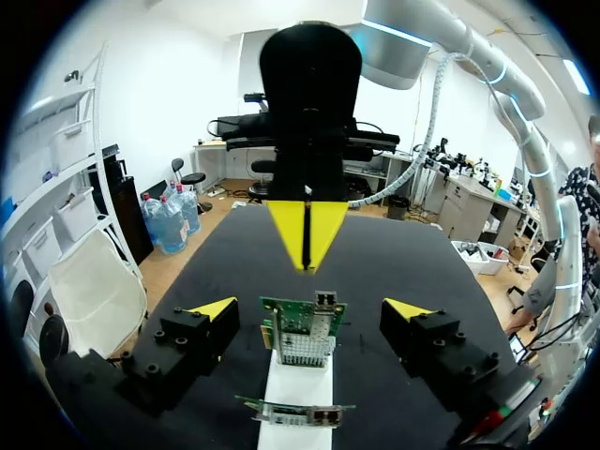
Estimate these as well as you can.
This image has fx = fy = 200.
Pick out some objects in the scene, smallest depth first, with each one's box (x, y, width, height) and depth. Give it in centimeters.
- green circuit board: [261, 292, 86, 45]; 14.9 cm
- black stool: [248, 160, 27, 43]; 186.0 cm
- black stool: [172, 158, 41, 56]; 186.9 cm
- black trash can: [387, 195, 23, 25]; 220.7 cm

